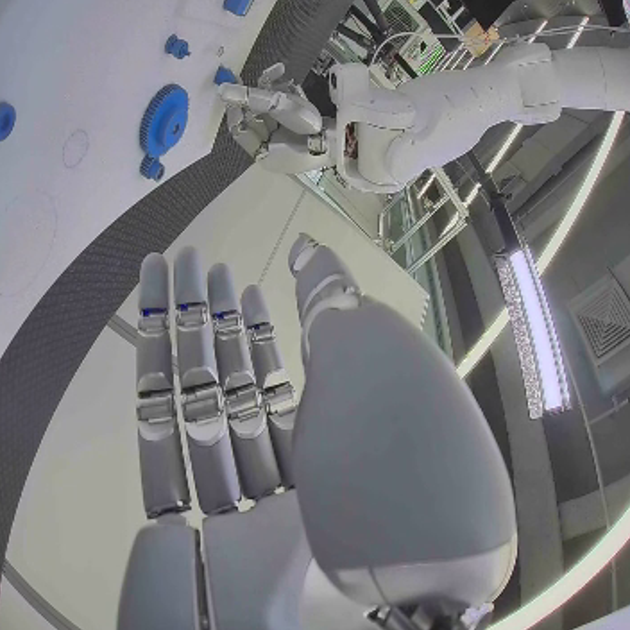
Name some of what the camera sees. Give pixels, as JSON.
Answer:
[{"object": "board", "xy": [13, 183]}]

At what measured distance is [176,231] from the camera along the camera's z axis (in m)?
0.417

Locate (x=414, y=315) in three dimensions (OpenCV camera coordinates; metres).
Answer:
(0.628, -0.002, 1.458)

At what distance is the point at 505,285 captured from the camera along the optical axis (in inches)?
21.46

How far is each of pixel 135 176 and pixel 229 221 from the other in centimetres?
109.3

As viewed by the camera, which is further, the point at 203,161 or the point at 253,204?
the point at 253,204

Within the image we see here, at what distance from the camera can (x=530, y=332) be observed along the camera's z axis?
47.2 cm

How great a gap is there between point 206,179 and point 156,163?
230mm

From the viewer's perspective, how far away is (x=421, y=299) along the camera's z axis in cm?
148.8

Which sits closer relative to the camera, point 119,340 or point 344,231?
point 119,340

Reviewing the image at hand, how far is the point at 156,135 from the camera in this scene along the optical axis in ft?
0.603

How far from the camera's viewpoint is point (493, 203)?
0.603m

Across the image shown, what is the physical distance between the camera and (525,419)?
1593 millimetres

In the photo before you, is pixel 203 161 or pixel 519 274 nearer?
pixel 203 161

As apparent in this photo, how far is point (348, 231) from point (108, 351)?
123.5cm

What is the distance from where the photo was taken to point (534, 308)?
47.4 cm

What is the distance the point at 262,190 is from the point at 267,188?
1.24 inches

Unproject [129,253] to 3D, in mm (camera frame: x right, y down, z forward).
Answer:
(-260, -75, 283)
